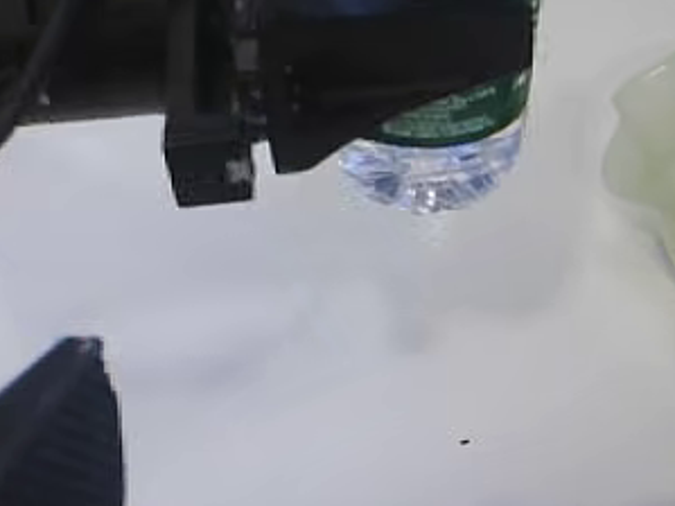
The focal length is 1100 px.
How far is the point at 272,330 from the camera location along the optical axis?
0.58 metres

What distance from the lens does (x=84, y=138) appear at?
689 mm

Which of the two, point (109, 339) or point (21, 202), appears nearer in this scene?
point (109, 339)

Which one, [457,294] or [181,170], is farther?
[457,294]

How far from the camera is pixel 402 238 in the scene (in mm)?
616

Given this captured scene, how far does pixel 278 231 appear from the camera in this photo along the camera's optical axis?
0.63m

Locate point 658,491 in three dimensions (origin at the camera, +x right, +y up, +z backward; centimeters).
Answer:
(14.3, -10.6, -50.3)

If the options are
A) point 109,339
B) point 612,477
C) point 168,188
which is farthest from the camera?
point 168,188

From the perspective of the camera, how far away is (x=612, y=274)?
589 millimetres

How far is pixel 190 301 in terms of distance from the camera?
594 mm

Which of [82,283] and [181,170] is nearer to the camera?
[181,170]

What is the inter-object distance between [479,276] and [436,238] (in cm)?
3.6

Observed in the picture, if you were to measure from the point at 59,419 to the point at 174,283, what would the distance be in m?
0.50

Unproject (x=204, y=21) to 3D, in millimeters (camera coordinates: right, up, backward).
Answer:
(-38, 66, -315)

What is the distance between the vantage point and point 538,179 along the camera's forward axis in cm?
64.2

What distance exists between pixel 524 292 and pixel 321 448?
0.14 m

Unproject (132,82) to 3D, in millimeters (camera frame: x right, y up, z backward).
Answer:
(-61, 51, -331)

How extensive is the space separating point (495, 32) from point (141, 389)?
31.5 cm

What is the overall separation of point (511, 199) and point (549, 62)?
0.439ft

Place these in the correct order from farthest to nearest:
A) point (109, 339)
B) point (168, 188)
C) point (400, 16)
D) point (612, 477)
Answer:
point (168, 188) > point (109, 339) > point (612, 477) > point (400, 16)

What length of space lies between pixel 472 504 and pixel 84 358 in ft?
1.35

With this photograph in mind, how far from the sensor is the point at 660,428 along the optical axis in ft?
1.72

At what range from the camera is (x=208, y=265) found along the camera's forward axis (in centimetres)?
61.0
